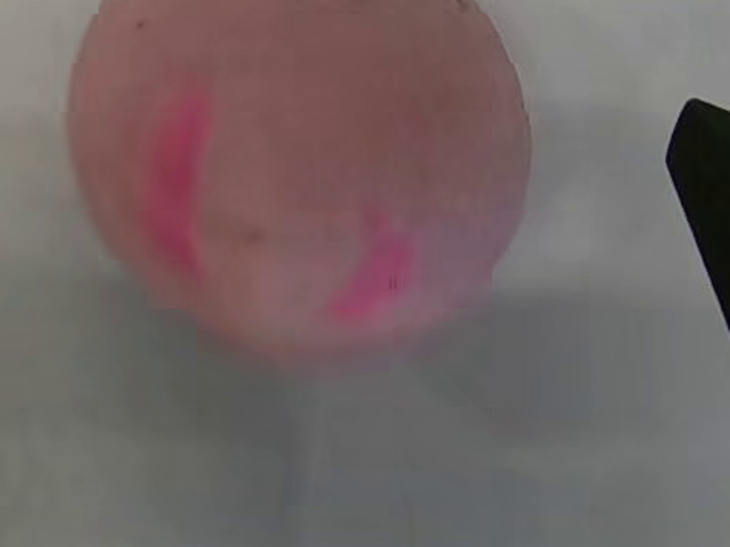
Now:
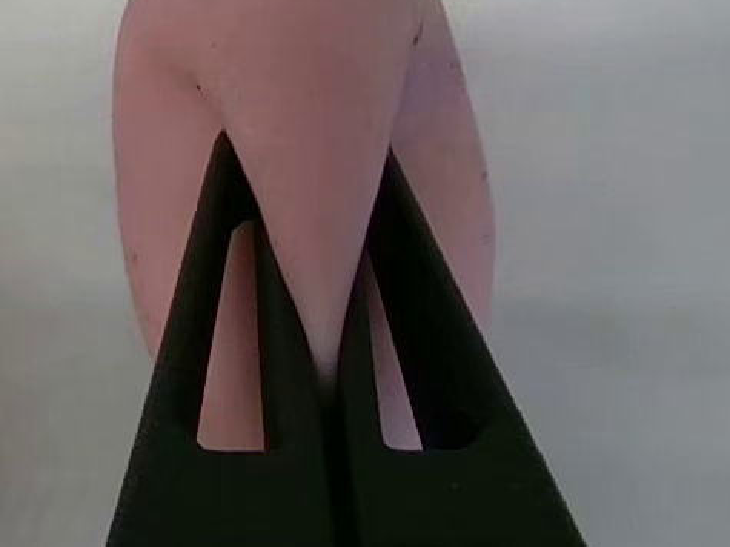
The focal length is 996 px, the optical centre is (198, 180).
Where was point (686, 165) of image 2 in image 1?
out of view
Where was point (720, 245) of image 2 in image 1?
out of view
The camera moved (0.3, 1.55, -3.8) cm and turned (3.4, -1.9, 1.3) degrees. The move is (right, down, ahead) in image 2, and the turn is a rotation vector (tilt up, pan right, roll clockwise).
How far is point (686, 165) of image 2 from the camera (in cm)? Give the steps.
Match in image 1: out of view, so can't triangulate
Depth ≈ 21.4 cm
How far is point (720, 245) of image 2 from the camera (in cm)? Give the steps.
Match in image 1: out of view, so can't triangulate
Depth ≈ 21.5 cm
